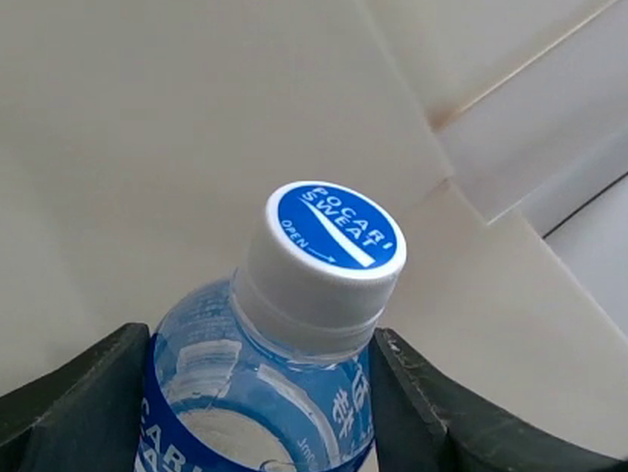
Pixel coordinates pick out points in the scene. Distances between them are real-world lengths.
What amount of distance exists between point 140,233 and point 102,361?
37.3 cm

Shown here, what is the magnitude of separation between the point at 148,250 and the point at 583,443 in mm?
523

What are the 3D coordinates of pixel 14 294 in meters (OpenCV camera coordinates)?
(-0.222, 0.043, 0.427)

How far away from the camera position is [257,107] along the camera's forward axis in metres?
0.435

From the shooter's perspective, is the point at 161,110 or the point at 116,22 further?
the point at 161,110

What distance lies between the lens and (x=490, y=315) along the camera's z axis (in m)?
0.729

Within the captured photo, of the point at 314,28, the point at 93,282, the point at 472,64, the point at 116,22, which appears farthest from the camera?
the point at 472,64

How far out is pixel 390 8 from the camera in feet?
1.447

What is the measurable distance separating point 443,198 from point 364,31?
36.5 centimetres

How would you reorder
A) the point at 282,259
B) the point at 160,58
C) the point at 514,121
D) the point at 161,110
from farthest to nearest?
the point at 514,121 > the point at 161,110 > the point at 160,58 > the point at 282,259

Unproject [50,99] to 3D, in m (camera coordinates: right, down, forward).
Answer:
(-0.138, -0.071, 0.309)

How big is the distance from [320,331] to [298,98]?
1.198 feet

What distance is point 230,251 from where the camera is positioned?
0.596 metres

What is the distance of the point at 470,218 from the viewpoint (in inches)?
29.72

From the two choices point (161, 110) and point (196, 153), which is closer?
point (161, 110)

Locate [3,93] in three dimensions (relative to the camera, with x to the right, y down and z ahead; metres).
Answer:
(-0.152, -0.070, 0.287)

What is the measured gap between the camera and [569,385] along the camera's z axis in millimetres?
685

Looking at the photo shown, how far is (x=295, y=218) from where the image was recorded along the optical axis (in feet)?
0.384

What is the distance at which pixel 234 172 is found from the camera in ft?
1.580

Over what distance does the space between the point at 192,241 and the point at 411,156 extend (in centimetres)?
27.2

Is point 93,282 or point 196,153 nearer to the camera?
point 196,153

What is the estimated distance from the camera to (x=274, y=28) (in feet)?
1.256

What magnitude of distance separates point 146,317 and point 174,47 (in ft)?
1.113
